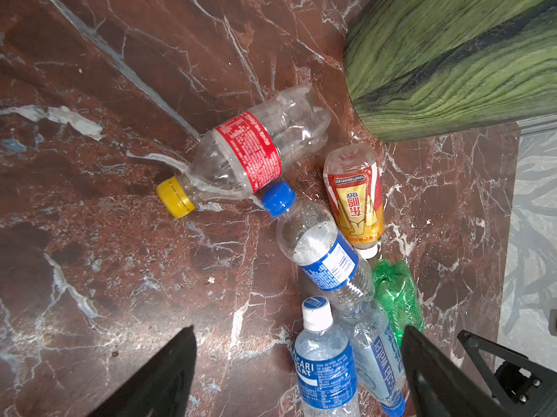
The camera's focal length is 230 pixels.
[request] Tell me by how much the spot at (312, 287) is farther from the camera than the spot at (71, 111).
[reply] Depth difference is 10.1 centimeters.
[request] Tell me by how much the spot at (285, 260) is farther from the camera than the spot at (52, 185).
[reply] Depth difference is 8.7 centimeters.
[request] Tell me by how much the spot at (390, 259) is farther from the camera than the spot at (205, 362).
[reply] Depth difference is 12.7 centimeters.
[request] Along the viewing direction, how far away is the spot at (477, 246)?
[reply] It's roughly 50.1 centimeters from the lens.
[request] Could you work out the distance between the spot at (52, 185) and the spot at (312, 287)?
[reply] 25.1 centimeters or so.
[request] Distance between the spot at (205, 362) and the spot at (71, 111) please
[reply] Roughly 22.3 centimeters.
